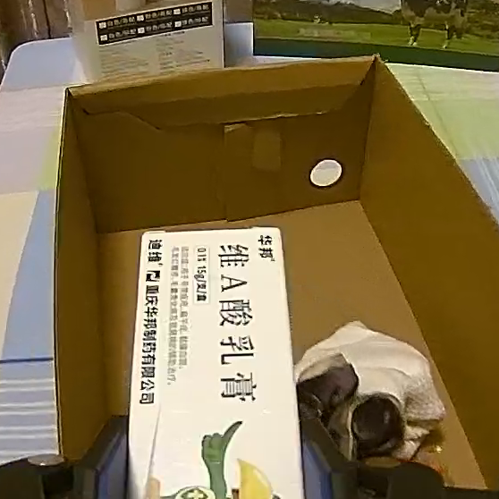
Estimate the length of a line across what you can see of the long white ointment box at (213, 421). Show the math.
Actual size ≈ 3.7 cm
Edges: (129, 421), (299, 421)
Size in pixels = 299 - 129 = 170 px
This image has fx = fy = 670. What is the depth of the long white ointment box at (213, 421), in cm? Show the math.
Depth = focal length · actual size / size in pixels = 670 · 3.7 / 170 = 14.6 cm
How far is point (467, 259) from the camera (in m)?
0.34
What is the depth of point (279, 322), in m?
0.16
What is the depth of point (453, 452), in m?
0.36
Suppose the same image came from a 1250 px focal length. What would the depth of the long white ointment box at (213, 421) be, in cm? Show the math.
Depth = focal length · actual size / size in pixels = 1250 · 3.7 / 170 = 27.2 cm
